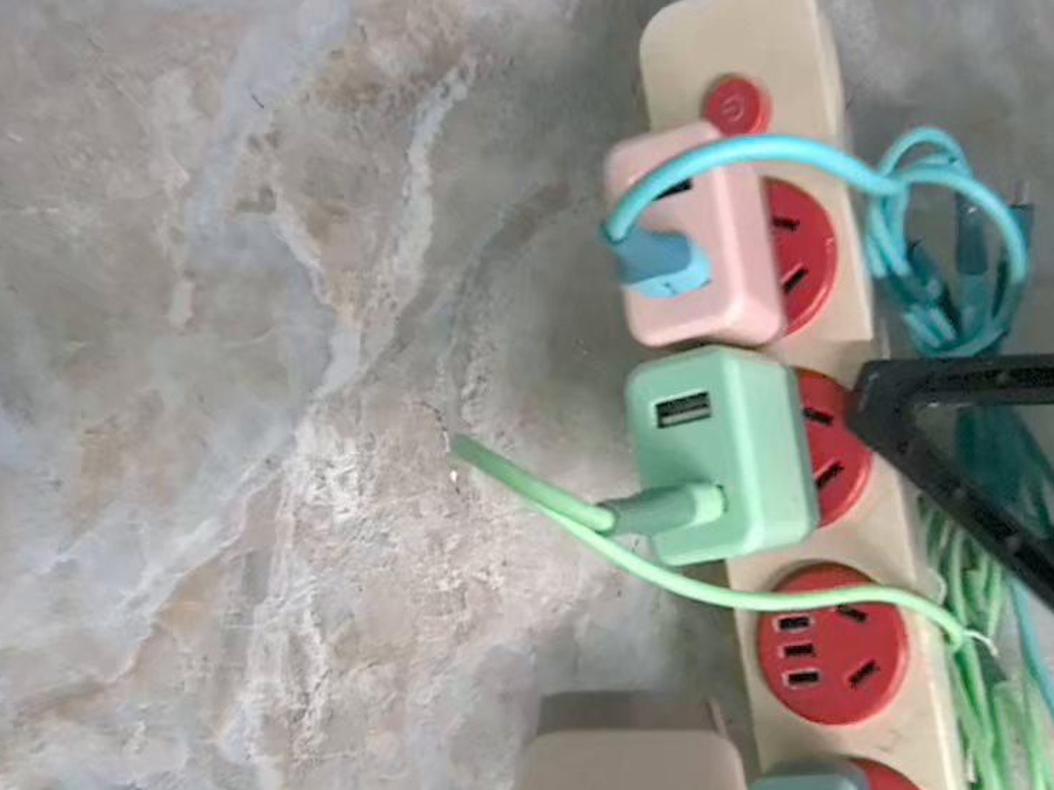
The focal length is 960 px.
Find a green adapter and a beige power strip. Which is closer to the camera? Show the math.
Green adapter: at (713, 408), depth ≈ 20.2 cm
Beige power strip: at (752, 27), depth ≈ 22.7 cm
Depths: 20.2 < 22.7
Closer: green adapter
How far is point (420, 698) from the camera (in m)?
0.24
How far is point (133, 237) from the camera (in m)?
0.23
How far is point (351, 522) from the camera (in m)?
0.23
